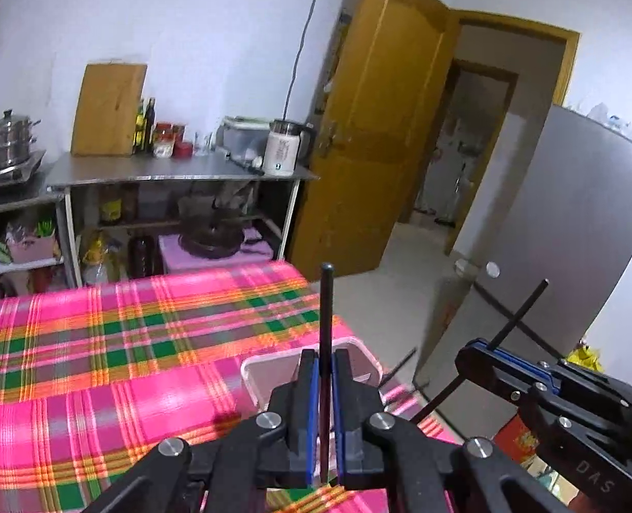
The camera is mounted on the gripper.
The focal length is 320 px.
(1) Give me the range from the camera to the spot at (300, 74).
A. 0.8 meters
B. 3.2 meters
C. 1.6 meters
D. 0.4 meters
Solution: C. 1.6 meters
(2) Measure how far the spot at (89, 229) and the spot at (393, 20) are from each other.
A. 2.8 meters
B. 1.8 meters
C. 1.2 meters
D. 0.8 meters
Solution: B. 1.8 meters
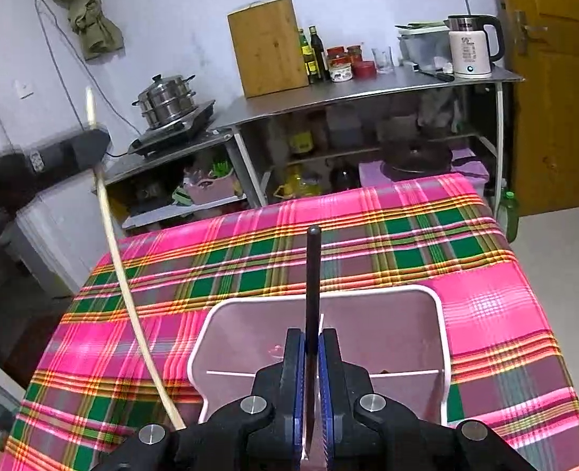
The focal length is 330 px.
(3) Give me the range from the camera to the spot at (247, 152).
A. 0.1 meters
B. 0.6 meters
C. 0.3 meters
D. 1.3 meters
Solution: D. 1.3 meters
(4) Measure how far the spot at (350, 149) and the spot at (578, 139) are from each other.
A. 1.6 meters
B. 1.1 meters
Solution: B. 1.1 meters
